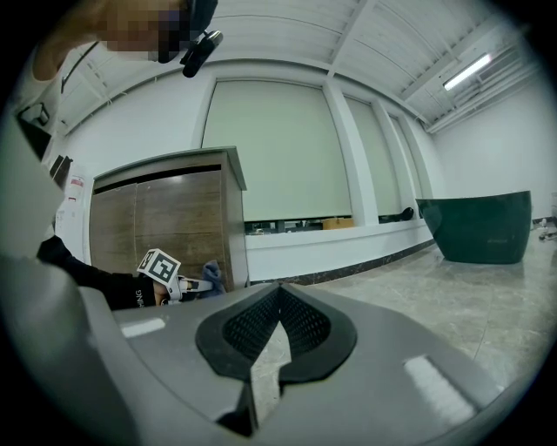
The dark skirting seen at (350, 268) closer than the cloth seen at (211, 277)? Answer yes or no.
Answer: no
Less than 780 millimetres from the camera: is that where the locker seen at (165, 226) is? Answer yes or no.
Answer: yes
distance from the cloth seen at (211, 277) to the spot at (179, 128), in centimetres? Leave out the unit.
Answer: 139.1
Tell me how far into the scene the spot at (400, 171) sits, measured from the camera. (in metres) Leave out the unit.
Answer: 1.438
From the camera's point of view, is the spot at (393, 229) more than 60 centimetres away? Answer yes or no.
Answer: yes
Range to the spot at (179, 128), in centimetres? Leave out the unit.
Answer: 89.2
